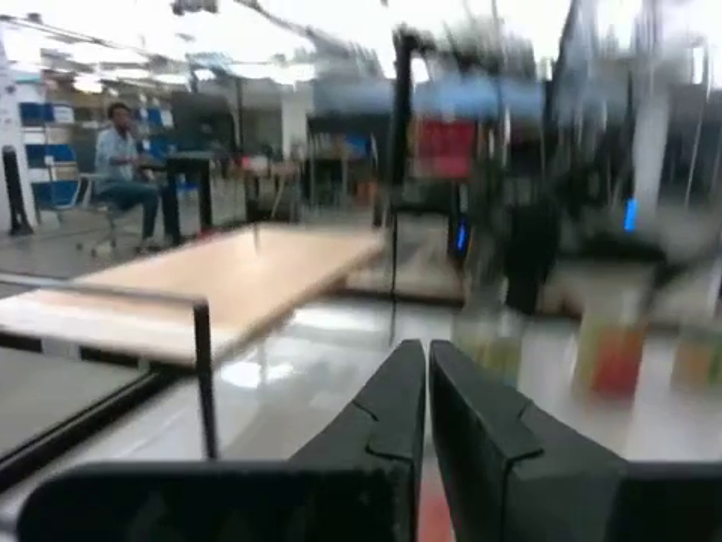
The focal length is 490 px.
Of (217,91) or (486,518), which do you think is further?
(217,91)

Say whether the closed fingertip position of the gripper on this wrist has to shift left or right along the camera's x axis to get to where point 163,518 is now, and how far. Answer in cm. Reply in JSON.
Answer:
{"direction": "left", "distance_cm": 2.9}

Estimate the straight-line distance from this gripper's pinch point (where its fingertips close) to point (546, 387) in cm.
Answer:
48.3

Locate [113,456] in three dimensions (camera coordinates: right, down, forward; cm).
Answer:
(-20.9, 15.7, 41.7)

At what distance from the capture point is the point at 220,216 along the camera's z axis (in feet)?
15.280

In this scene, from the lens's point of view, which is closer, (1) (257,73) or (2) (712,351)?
(2) (712,351)

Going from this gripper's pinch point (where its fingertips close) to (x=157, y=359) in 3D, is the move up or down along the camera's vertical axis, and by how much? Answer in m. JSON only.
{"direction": "down", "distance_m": 0.027}

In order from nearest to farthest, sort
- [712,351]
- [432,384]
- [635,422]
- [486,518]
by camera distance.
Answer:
[486,518] < [432,384] < [635,422] < [712,351]

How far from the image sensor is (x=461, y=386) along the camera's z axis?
0.080m

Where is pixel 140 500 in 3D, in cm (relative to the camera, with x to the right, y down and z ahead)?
(-1.6, 1.7, 3.6)

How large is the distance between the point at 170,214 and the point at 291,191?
1.139m

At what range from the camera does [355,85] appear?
174.54 inches

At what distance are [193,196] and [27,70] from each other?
7.186 ft

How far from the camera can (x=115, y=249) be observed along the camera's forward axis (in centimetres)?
480.0

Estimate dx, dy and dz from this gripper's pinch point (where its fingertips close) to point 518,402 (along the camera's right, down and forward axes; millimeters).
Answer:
(9, 0, -36)

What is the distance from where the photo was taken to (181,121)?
4.500 metres

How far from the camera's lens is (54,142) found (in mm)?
5090

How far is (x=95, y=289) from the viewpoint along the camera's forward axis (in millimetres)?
378

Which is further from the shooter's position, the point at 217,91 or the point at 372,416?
the point at 217,91

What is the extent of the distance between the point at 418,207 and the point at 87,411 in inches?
33.55

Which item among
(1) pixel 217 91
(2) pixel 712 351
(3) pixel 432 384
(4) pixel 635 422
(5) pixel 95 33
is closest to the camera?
(3) pixel 432 384

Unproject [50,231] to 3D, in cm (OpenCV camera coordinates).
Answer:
(-327.0, -42.1, 525.3)

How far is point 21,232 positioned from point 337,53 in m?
3.696

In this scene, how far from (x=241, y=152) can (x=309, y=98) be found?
79.5cm

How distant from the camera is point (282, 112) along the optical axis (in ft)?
14.680

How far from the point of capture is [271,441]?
1.442 ft

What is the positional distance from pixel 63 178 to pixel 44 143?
375 millimetres
